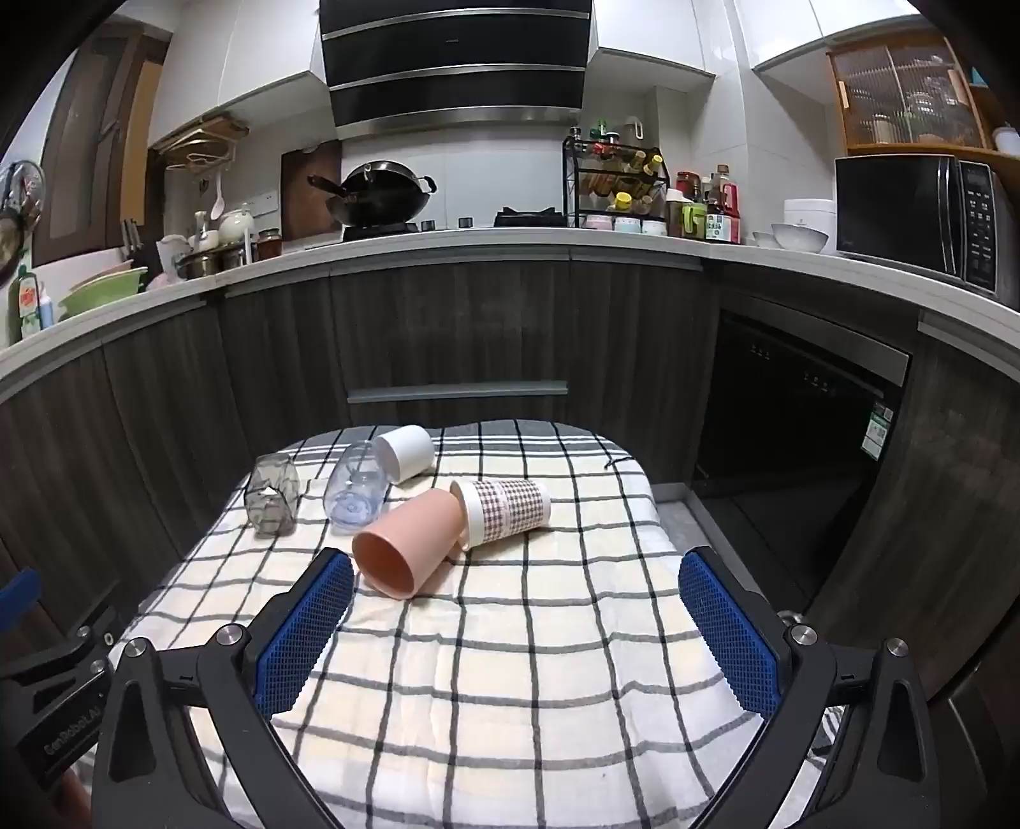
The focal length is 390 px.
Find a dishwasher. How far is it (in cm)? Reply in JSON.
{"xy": [796, 434], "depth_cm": 64.2}
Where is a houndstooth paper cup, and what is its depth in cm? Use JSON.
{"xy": [503, 510], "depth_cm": 37.7}
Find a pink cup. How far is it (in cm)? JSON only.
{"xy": [408, 548], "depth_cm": 30.9}
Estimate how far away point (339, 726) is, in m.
0.205
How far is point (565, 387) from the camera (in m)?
1.011
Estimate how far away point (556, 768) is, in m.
0.188
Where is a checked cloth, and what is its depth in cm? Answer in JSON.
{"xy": [510, 669], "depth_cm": 26.6}
